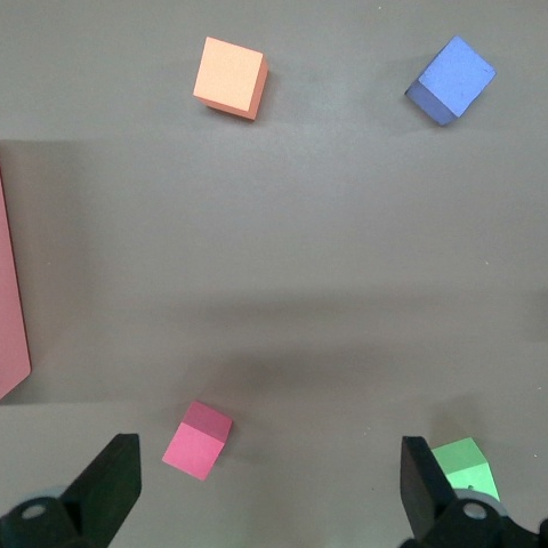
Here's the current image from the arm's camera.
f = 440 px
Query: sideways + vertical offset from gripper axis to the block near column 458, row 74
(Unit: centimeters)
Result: The alignment correction needed for the block near column 458, row 74 in the gripper's frame is 17.3cm right and 24.7cm up.
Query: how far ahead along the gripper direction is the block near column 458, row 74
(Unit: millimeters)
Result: In the gripper's forward direction, the gap from the tips to the block near column 458, row 74 measures 312mm.
